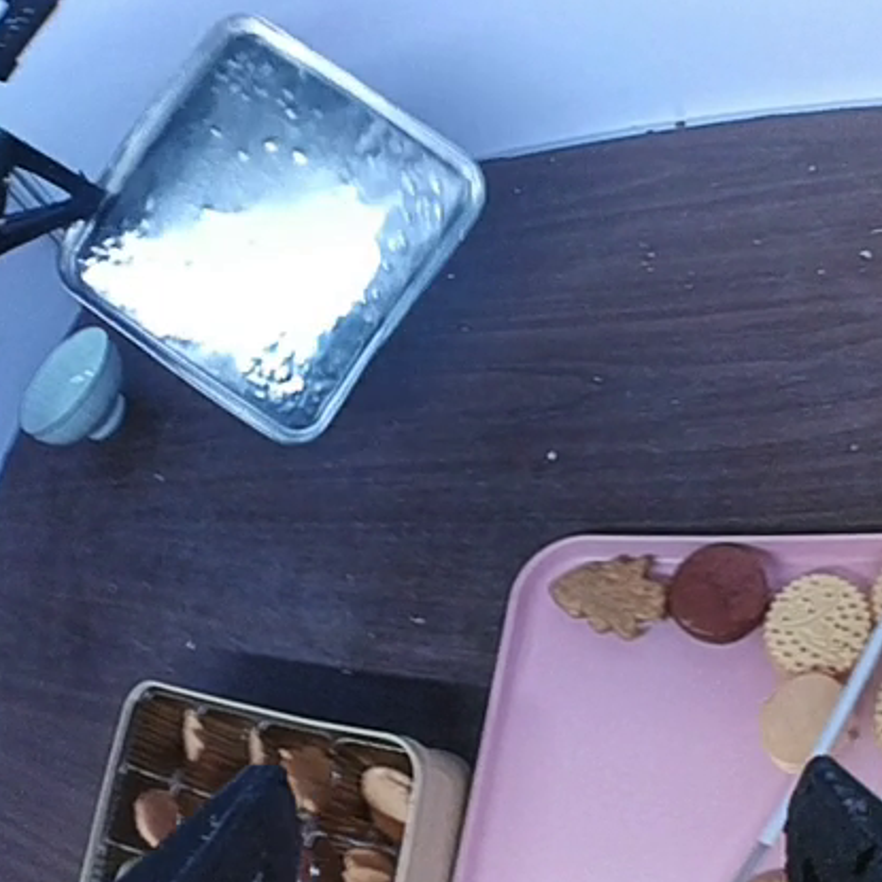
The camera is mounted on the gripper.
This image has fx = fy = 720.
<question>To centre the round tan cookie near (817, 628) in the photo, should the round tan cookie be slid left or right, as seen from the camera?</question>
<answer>Left</answer>
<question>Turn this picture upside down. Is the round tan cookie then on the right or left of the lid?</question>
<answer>Left</answer>
